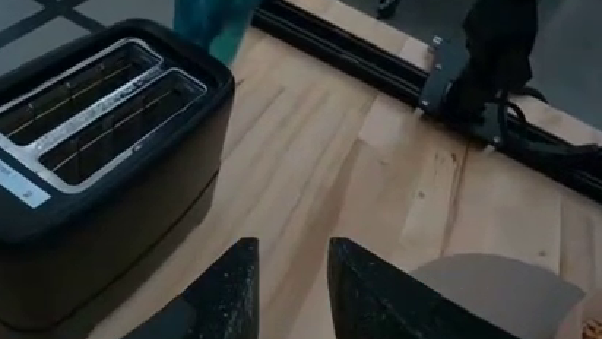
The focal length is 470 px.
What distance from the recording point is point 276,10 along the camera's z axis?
0.736 m

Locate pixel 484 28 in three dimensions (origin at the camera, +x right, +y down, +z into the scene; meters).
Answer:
(0.220, -0.171, 0.598)

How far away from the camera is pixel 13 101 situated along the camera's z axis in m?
0.291

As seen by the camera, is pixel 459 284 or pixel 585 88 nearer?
pixel 459 284

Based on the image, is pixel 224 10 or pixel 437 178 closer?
pixel 224 10

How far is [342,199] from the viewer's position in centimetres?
54.1

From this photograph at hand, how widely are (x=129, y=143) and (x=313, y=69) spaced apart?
0.426m

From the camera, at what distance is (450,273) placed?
0.521 metres

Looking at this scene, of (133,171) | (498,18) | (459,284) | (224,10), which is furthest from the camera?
(498,18)

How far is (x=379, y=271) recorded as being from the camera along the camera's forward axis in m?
0.088

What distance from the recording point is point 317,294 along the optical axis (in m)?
0.449

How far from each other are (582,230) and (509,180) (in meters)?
0.108

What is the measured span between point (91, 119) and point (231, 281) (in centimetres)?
26.4

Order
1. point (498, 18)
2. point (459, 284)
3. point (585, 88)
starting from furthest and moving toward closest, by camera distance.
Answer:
point (585, 88) → point (498, 18) → point (459, 284)

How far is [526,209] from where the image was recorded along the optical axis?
63.3cm

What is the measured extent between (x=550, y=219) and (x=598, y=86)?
2.704 m

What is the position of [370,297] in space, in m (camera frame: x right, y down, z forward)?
(0.011, 0.021, 0.079)

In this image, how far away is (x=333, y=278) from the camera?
0.103 metres

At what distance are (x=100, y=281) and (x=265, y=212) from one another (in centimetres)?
20.0

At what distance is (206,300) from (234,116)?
1.688 ft

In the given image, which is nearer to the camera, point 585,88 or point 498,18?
point 498,18

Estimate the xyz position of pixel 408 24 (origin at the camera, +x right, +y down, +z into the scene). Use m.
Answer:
(0.595, -0.816, 2.740)

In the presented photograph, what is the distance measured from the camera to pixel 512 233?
0.595 metres
